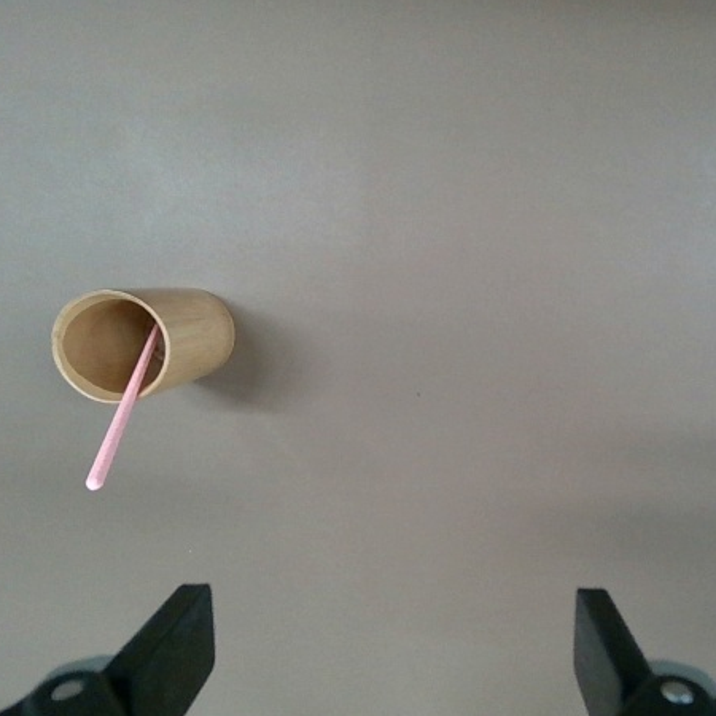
[request] If the tan cup were pushed farther away from the gripper in the camera view, which side of the gripper would it end up on, left or right?
[reply] left
[request] If this image were rotated 180 degrees, which side of the gripper would the tan cup be on, left or right?
[reply] right
